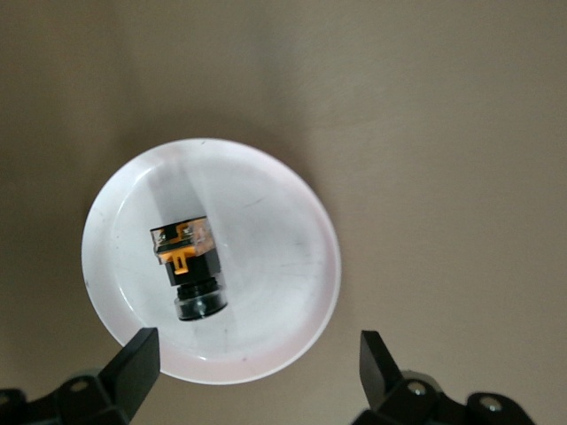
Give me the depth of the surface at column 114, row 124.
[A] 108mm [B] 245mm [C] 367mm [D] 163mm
B
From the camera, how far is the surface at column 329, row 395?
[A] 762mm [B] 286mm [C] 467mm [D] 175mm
B
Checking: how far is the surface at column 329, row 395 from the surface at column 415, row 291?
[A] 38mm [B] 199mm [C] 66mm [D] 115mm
D
